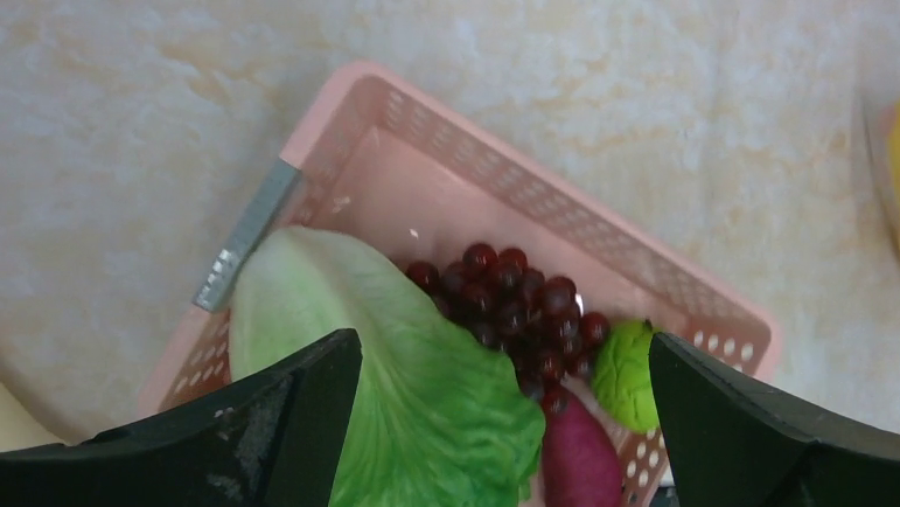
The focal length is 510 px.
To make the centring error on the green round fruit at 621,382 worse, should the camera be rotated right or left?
left
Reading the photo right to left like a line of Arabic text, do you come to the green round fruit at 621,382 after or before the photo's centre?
before
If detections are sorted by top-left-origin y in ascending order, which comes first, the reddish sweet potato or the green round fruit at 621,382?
the green round fruit
